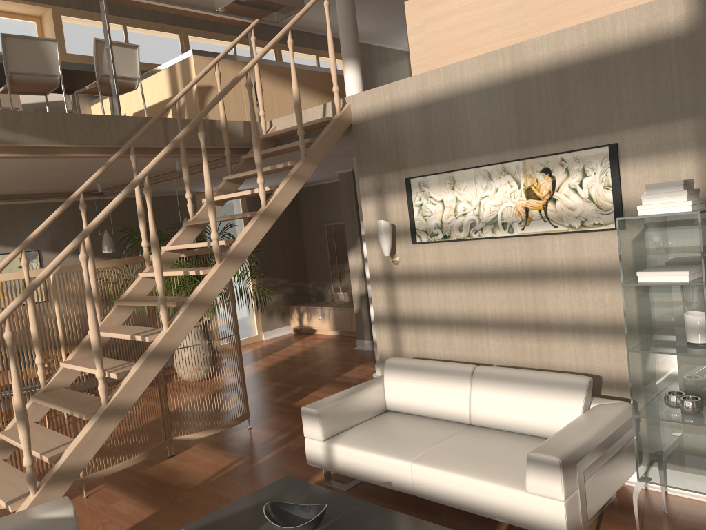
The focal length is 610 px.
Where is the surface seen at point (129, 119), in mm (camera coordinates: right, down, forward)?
(-1684, -1101, 4616)

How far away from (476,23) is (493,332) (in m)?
2.11

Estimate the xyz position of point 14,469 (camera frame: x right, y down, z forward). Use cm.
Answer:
(-199, 120, 359)

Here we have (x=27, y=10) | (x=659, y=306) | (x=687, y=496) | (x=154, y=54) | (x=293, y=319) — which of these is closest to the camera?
(x=659, y=306)

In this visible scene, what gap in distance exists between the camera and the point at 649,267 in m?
3.15

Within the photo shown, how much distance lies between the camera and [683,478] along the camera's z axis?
9.63 feet

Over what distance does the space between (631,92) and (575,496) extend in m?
2.15

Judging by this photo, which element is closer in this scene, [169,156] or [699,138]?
[699,138]

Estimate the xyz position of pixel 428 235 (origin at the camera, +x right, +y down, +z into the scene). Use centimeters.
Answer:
(55, -21, 442)

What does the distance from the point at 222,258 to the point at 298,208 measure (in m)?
6.50

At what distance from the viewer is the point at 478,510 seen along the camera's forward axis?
3.06 m

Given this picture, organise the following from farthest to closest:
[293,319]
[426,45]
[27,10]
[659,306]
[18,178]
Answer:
[293,319] > [27,10] > [18,178] > [426,45] > [659,306]

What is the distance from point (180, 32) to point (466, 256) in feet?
21.5

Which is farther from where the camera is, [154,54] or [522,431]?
[154,54]

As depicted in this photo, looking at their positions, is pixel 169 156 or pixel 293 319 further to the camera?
pixel 293 319

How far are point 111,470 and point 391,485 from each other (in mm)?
2217

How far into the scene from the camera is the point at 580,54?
353 centimetres

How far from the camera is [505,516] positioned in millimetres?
2959

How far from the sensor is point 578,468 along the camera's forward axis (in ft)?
9.30

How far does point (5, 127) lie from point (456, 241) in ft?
10.2

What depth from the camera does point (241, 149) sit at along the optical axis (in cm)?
541

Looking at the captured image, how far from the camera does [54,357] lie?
13.8 ft

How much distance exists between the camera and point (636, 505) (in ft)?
9.77
